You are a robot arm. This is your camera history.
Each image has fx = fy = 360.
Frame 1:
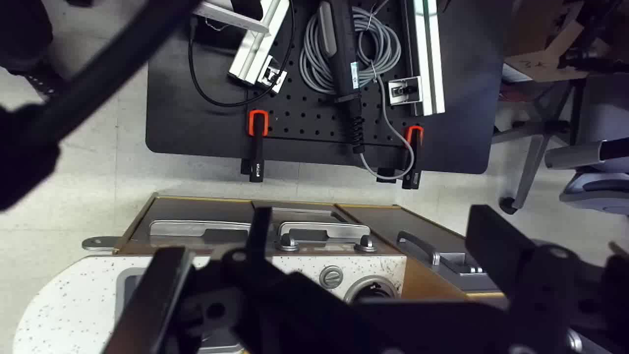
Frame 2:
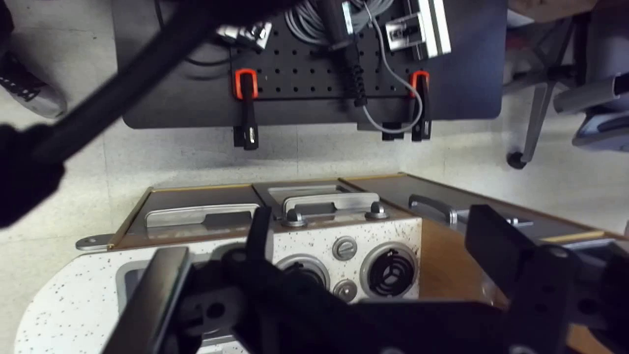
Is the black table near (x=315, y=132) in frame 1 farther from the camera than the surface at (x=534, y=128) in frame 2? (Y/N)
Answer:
N
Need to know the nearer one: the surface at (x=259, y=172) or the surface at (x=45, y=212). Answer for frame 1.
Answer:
surface at (x=259, y=172)
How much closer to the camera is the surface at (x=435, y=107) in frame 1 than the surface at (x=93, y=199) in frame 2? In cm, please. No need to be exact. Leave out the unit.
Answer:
54
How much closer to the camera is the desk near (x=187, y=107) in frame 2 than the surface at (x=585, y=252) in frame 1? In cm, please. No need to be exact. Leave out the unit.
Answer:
127
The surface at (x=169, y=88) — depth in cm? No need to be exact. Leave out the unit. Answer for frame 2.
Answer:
47
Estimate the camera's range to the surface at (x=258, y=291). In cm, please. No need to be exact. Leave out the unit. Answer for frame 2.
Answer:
10
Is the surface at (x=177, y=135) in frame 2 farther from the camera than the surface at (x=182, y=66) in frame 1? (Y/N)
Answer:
Y
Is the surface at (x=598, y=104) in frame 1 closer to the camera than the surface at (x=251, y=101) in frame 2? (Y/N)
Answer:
N
